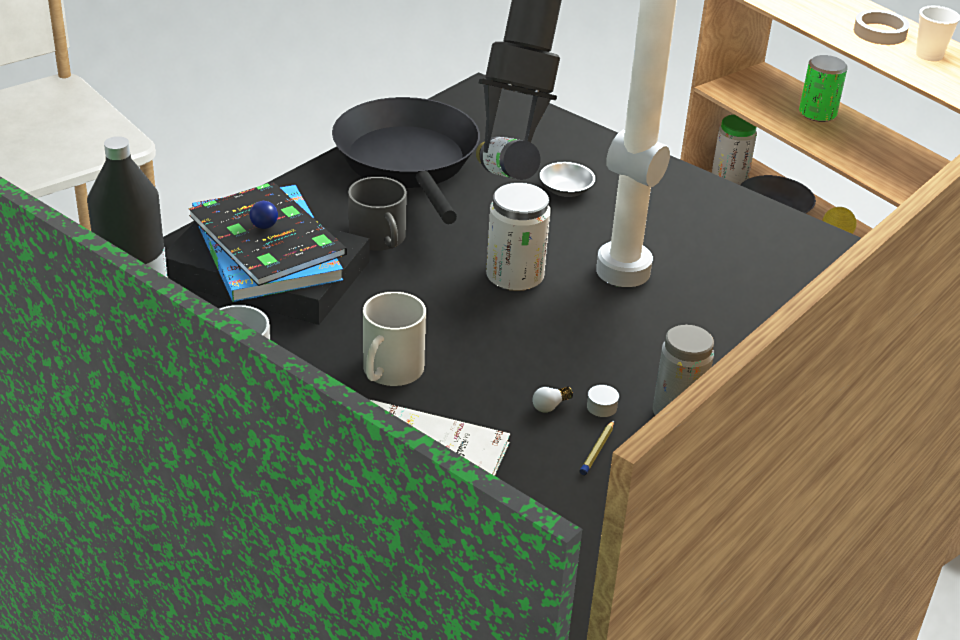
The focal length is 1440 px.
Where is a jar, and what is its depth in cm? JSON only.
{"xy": [682, 362], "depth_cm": 179.6}
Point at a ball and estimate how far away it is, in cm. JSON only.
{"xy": [263, 214], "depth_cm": 201.9}
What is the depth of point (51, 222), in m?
1.410
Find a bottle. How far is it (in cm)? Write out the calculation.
Position in the image: (509, 158)
Edges: (504, 175), (511, 138)
Apparent size = √((511 − 504)² + (175 − 138)²) = 38 px
True size ≈ 4.3 cm
Distance from the camera = focal length × true size ÷ apparent size = 1440 × 4.3 ÷ 38 = 162.9 cm
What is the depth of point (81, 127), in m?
3.073
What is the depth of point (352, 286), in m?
2.074
